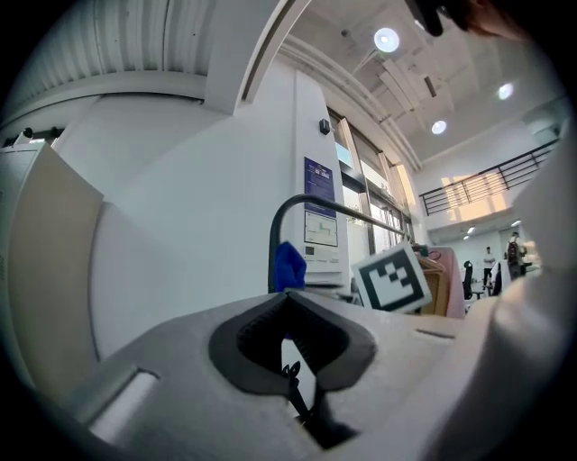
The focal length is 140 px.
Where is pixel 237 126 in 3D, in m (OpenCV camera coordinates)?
(-0.358, -0.715, 0.778)

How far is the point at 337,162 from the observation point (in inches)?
47.59

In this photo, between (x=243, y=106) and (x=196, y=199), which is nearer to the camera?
(x=196, y=199)

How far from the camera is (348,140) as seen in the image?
8.247ft

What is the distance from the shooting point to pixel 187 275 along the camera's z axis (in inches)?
19.82

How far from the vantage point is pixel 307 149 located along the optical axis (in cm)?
104.1

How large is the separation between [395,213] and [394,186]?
151.3 centimetres

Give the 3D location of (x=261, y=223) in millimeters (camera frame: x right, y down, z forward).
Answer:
(-151, -30, 737)

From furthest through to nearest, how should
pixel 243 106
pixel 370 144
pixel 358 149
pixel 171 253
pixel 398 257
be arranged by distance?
pixel 370 144
pixel 358 149
pixel 243 106
pixel 171 253
pixel 398 257

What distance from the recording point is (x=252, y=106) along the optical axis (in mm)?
883

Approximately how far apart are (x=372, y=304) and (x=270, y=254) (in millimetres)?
187

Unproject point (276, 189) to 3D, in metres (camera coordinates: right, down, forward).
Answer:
(-0.081, -0.249, 0.828)

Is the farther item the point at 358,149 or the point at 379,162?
the point at 379,162

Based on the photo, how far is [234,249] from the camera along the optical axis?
63.8 centimetres

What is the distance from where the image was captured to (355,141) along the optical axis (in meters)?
2.975

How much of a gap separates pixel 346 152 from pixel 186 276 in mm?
3097

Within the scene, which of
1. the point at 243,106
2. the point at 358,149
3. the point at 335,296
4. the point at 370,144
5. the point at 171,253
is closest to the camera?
the point at 335,296

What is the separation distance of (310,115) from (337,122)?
235.2 centimetres

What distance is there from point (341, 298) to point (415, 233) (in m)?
5.011

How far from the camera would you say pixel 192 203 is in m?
0.573

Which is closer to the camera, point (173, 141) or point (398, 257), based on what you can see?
point (398, 257)

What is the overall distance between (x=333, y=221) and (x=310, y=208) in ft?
0.694

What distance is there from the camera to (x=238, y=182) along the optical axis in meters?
0.715
